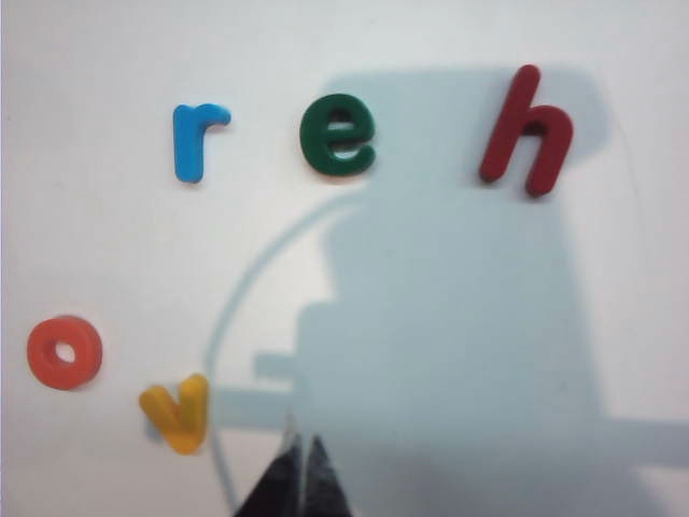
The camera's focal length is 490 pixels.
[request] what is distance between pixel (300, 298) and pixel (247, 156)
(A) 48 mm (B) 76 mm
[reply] (A)
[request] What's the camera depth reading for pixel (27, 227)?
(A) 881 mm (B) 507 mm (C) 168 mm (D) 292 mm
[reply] (C)
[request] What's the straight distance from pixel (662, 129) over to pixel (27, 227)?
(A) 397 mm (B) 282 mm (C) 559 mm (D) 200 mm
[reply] (D)
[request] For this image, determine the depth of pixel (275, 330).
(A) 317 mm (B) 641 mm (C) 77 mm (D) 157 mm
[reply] (D)
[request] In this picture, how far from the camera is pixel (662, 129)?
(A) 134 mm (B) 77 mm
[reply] (A)
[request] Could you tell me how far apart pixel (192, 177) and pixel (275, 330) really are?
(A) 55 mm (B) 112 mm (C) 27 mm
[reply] (A)
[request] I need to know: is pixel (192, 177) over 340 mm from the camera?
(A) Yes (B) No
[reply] (B)
